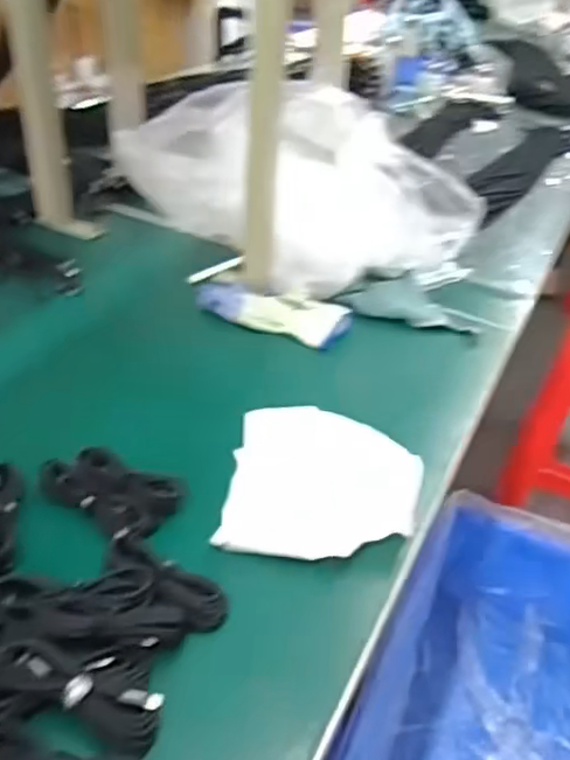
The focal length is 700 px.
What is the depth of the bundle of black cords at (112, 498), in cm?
61.1
